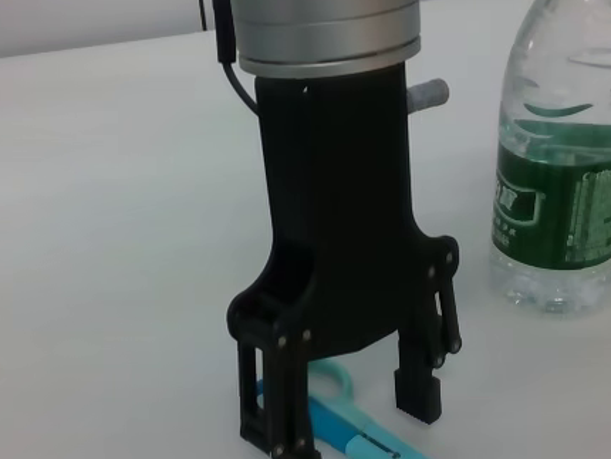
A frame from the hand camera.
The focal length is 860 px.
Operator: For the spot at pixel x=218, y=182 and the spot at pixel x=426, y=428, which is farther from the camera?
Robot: the spot at pixel x=218, y=182
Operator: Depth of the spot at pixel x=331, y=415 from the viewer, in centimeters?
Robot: 35.4 cm
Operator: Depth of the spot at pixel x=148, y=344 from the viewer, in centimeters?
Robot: 41.2 cm
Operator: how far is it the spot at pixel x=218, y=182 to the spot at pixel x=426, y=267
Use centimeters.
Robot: 27.1 cm
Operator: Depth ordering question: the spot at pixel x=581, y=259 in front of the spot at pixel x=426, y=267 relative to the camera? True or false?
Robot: false
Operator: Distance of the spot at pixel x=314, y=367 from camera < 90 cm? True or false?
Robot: true
